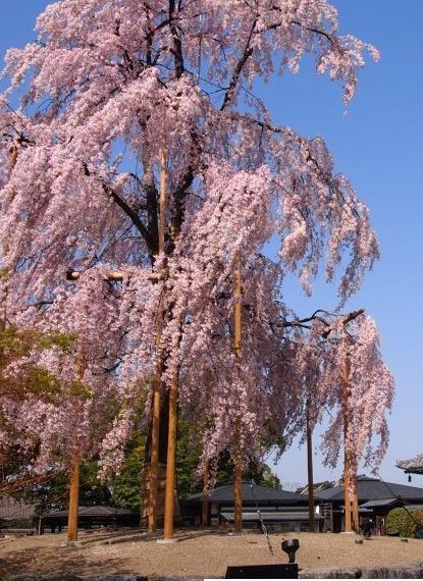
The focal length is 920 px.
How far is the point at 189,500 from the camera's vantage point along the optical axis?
33.5 meters

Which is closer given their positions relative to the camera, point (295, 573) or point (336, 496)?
point (295, 573)

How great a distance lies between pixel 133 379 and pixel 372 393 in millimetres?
7000

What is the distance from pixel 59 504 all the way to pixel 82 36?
63.2 feet

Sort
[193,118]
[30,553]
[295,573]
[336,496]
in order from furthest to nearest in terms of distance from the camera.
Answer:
[336,496] > [193,118] > [30,553] > [295,573]

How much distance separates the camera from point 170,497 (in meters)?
19.8

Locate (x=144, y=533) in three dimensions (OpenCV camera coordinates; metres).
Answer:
(-1.56, 5.62, 21.39)

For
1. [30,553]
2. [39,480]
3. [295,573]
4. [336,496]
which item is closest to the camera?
[295,573]

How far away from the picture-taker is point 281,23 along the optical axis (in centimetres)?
2487

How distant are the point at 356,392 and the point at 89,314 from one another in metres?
7.73

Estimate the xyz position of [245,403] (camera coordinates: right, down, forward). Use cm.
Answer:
(81, 273, 2237)

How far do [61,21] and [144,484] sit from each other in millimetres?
13298

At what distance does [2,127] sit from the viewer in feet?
81.4

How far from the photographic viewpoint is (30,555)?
1889cm

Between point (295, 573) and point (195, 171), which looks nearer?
point (295, 573)

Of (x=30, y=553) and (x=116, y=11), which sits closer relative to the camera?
(x=30, y=553)

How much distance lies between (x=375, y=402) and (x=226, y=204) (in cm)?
681

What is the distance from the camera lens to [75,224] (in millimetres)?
23485

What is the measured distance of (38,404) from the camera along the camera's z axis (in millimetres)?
21036

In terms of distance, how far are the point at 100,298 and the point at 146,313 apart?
1817 millimetres

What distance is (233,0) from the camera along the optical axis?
2474cm

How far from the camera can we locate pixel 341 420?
84.0ft

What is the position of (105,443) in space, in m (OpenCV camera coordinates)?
(-2.44, 3.53, 21.23)
